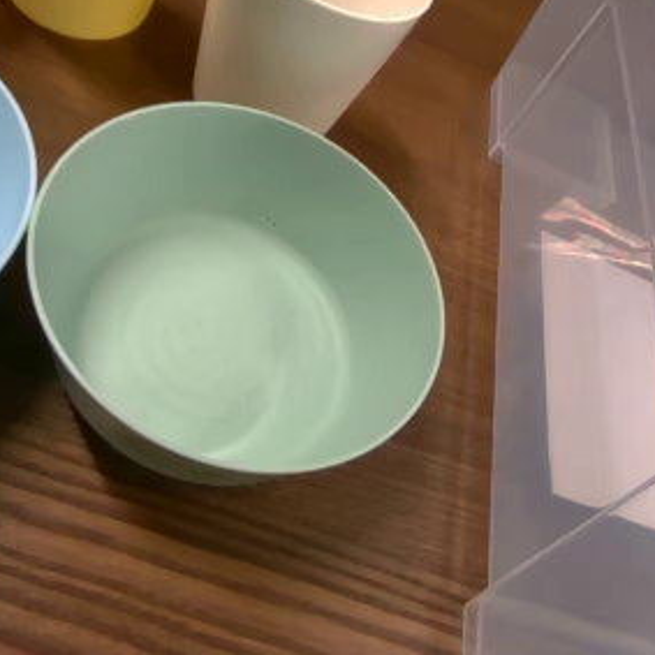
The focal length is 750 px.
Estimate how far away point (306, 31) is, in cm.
23.6
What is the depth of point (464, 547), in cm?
23.4
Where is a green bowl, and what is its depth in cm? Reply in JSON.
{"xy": [234, 295], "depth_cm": 25.0}
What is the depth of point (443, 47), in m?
0.396
